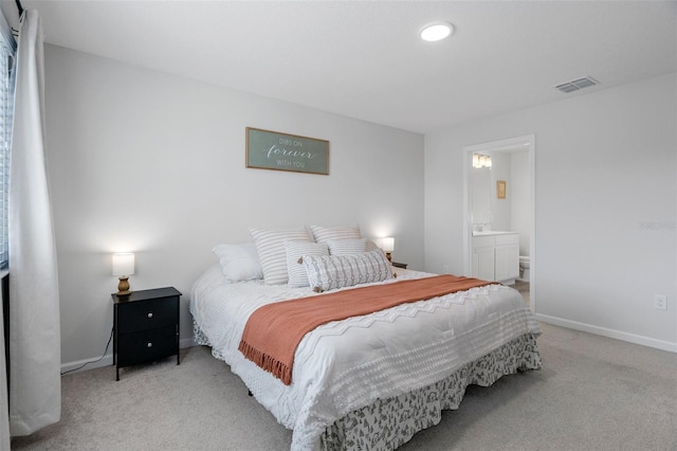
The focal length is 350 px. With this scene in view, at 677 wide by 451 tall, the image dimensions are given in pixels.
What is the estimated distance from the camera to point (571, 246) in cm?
366

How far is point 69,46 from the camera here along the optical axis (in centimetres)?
257

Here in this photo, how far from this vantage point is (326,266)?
272 cm

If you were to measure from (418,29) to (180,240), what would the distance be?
8.22 feet

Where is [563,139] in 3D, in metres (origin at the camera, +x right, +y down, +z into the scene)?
(2.36, -0.91, 3.69)

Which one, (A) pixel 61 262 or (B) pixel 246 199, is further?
(B) pixel 246 199

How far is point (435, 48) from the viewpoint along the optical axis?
2541 millimetres

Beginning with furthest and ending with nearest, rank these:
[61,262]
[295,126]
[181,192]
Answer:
[295,126]
[181,192]
[61,262]

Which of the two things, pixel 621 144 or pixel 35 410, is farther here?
pixel 621 144

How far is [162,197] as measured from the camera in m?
2.98

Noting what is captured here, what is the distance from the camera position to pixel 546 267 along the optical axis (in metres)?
3.85

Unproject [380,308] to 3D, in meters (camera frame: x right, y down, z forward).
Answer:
(0.24, 0.48, 2.02)

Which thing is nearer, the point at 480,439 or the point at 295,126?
the point at 480,439

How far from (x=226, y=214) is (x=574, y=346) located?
11.1 ft

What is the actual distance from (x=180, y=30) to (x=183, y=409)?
95.3 inches

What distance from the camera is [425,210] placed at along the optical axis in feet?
16.8

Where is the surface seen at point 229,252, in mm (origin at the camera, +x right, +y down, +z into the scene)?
(-942, 232, 3018)

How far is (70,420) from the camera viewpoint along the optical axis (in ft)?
6.61

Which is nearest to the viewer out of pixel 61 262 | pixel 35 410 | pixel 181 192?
pixel 35 410

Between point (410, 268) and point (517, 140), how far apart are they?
209 cm

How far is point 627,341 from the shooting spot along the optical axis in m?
3.29

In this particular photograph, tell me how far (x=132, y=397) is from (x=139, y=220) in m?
1.34

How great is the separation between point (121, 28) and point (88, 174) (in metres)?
1.09
